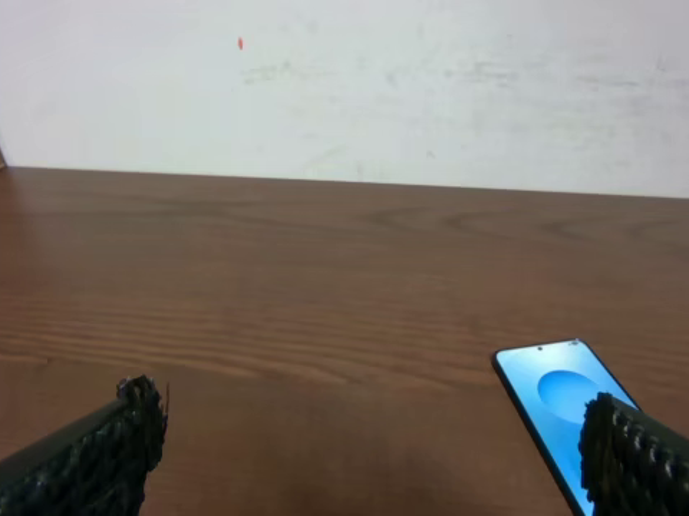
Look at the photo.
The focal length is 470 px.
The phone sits 266 mm from the gripper's fingertips.
